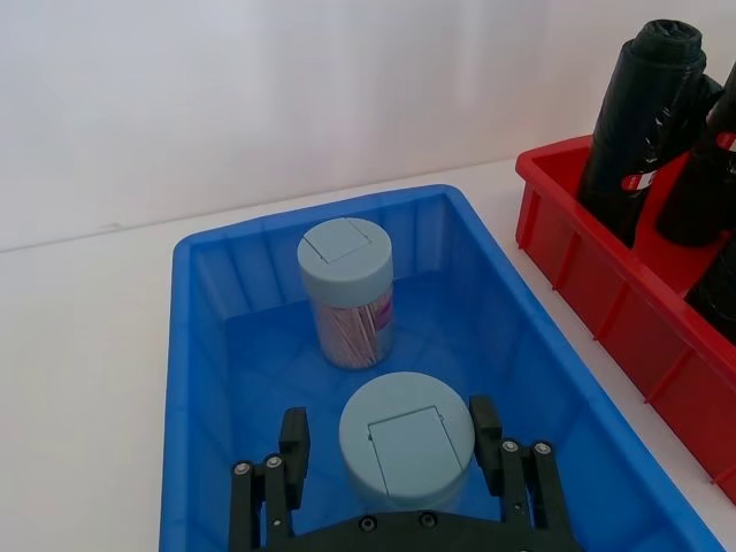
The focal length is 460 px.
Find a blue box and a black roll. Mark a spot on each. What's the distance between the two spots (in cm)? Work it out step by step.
Blue box: pixel (246, 361), depth ≈ 27.8 cm
Black roll: pixel (660, 97), depth ≈ 21.5 cm
Gap in the image plane ≈ 25.6 cm
Depth gap = 27.8 - 21.5 = 6.3 cm
Distance = √(gap in the image plane² + depth gap²) = √(25.6² + 6.3²) = 26.4 cm
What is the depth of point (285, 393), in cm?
26.2
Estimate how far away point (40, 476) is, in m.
0.242
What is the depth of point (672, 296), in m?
0.218
